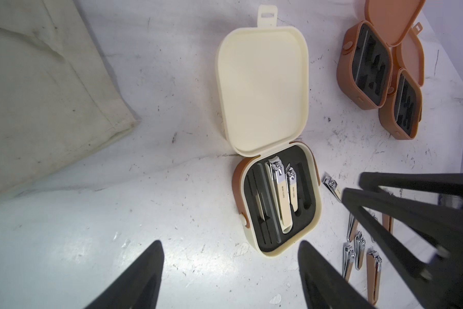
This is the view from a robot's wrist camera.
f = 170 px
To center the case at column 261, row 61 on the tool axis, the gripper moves 0.03 m to the right and 0.09 m up.
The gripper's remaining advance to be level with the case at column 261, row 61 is 0.13 m.
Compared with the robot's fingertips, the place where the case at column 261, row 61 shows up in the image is higher.
